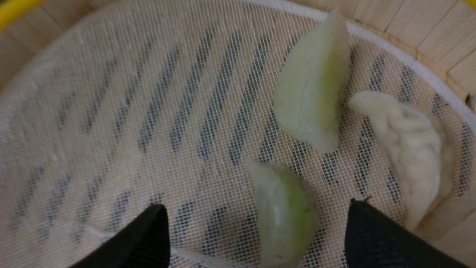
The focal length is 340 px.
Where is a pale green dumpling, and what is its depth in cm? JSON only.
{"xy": [313, 78], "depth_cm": 14.1}
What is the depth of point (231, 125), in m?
0.153
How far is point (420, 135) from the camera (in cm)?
13.2
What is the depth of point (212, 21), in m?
0.166
